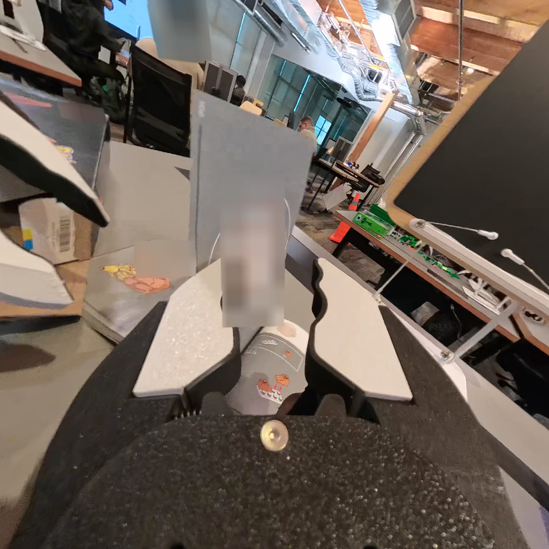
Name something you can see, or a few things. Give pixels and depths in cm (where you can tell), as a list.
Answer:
- small cardboard box (53, 234): 19.0 cm
- raised page (246, 178)

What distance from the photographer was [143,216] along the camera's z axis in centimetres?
33.3

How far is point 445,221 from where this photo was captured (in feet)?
1.13

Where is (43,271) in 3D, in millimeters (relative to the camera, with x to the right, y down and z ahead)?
(-99, -1, 99)

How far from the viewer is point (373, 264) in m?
3.45

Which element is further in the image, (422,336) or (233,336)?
(422,336)

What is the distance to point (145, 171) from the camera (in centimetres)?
44.8

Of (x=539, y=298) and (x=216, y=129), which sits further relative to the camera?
(x=539, y=298)

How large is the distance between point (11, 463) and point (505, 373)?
108.51 inches

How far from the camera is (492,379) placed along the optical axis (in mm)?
1840

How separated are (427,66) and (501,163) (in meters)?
6.92

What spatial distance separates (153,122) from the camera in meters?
1.84

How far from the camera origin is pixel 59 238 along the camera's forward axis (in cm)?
19.5

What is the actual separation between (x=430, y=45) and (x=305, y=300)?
6066 millimetres

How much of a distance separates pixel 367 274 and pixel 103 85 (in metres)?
4.28

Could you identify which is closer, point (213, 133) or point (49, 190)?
point (213, 133)

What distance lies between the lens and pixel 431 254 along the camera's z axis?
1.81m

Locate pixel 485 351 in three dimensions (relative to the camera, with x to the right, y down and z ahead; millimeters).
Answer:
(1409, 513, 1539)
